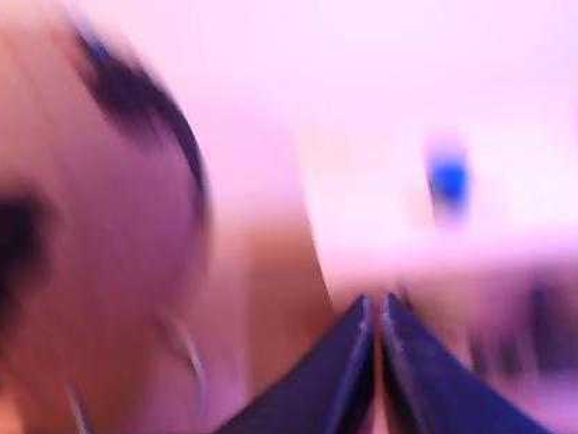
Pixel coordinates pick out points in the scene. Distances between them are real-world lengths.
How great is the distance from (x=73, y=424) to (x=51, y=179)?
0.664ft

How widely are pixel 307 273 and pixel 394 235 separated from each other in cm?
23.2

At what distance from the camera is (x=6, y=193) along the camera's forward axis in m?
0.361

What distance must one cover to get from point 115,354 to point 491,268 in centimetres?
25.8

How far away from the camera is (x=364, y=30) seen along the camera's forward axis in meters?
0.688

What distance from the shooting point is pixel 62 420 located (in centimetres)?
48.9

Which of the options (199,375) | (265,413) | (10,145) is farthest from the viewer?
(199,375)

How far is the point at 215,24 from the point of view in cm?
67.6

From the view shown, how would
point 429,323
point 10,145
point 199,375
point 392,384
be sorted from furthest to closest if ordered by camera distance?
point 199,375, point 429,323, point 10,145, point 392,384

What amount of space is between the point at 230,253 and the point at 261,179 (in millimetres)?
103

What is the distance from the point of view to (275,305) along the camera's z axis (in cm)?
62.3

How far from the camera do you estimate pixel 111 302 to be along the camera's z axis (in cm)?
41.9

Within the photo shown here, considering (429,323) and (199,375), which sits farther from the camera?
(199,375)

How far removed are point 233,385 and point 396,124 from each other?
0.952 feet

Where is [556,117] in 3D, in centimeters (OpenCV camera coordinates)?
(26.6, -9.9, 60.6)

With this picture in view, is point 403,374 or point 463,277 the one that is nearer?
point 403,374

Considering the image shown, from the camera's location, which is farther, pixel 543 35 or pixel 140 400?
pixel 543 35

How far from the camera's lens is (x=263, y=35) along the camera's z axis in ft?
2.248

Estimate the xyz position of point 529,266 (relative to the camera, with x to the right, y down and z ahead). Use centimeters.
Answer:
(16.2, 3.4, 41.7)

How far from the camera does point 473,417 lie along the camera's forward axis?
0.082m

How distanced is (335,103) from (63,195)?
40.8 centimetres

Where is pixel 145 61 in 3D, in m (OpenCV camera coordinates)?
(-0.151, -0.166, 0.688)

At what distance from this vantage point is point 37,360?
1.330ft
